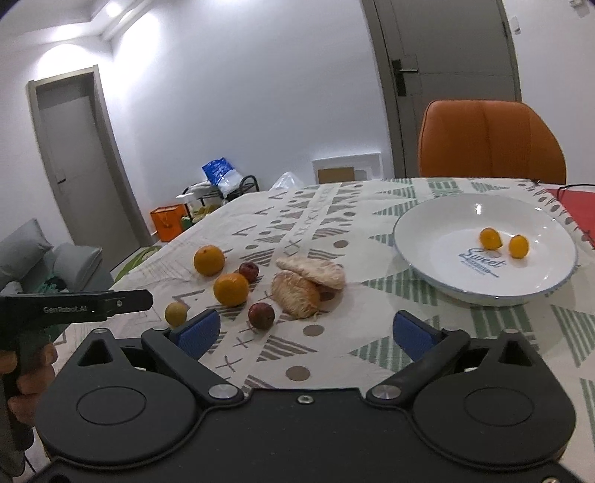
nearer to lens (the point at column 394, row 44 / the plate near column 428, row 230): the plate near column 428, row 230
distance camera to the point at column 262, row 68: 1582 mm
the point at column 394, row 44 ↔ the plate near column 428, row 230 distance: 1542 mm
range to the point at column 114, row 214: 2310 mm
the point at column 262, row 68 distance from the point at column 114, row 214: 1993 mm
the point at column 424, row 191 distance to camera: 441 mm
